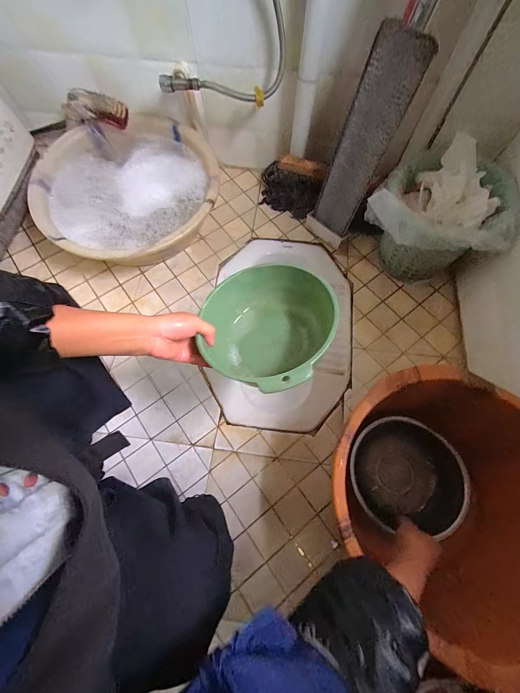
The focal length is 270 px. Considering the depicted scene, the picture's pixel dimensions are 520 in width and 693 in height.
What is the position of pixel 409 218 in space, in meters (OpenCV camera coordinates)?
(0.318, -0.273, 0.582)

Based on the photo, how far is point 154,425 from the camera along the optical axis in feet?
2.16

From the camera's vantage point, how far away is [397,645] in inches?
9.77

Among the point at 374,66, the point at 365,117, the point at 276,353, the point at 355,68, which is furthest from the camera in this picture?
the point at 355,68

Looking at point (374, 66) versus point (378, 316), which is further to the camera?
point (378, 316)

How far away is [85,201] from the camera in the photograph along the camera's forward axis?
74.4 centimetres

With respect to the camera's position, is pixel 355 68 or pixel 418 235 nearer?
pixel 418 235

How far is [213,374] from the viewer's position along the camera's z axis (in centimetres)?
69.7

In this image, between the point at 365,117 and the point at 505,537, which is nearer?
the point at 505,537

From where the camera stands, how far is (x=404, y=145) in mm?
801

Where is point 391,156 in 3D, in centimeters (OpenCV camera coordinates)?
(39.6, -57.2, 82.4)

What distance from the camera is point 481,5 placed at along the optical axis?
0.56 m

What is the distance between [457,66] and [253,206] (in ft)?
1.91

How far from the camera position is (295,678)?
0.21 meters

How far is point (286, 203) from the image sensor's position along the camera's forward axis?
0.86 m

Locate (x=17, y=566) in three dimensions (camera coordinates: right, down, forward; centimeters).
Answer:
(-16.1, 14.6, 18.4)

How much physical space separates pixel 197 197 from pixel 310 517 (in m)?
0.84

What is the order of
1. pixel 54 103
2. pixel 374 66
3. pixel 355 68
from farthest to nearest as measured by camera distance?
pixel 54 103 > pixel 355 68 > pixel 374 66

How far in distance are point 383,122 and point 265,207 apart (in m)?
0.40

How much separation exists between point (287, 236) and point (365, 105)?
35.8 centimetres

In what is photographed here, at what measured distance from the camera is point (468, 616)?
0.41 meters

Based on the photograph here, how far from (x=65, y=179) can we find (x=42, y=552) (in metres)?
0.90

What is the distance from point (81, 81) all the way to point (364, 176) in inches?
35.53
